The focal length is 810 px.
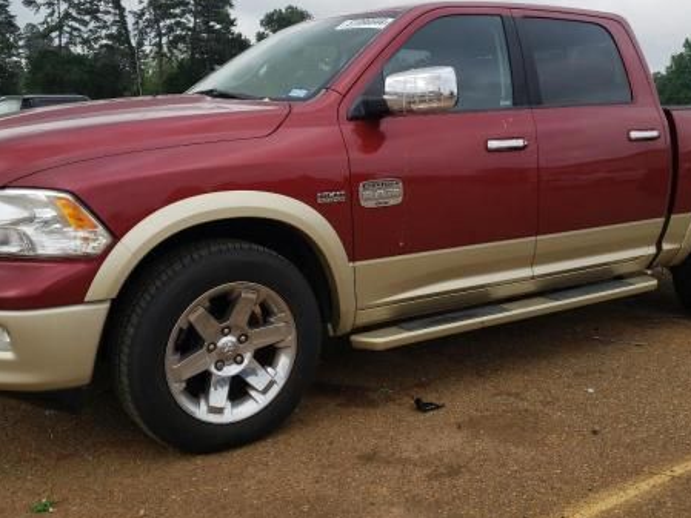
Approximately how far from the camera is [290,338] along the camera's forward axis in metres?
3.36

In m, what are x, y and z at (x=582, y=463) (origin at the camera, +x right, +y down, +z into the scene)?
(0.91, 0.79, 3.14)

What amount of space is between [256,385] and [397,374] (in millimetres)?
1115

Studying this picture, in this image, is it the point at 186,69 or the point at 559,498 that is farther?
the point at 186,69

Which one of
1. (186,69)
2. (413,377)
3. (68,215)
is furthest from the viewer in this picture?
(186,69)

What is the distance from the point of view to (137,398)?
3.02 m

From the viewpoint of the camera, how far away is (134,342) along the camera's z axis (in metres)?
2.99

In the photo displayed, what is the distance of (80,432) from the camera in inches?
139

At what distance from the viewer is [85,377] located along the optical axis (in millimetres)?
2981

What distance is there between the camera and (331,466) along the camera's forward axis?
316 cm

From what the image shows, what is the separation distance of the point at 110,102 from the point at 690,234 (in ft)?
11.0

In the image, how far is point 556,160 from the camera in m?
4.04

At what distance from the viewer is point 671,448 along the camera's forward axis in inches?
129

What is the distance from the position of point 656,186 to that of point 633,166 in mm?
234

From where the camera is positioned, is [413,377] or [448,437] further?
[413,377]

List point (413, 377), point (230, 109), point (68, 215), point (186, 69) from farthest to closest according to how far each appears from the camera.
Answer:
1. point (186, 69)
2. point (413, 377)
3. point (230, 109)
4. point (68, 215)

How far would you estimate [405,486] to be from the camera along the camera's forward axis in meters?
2.99

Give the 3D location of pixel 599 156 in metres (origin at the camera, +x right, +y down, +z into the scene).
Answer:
(1.33, -0.54, 4.21)

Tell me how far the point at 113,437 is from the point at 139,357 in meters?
0.66

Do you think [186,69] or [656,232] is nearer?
[656,232]

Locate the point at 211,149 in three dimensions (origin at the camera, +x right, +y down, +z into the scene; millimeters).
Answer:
(-515, -421, 3133)

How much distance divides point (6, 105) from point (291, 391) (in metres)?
12.8

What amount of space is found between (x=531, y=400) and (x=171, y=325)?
1.76 m
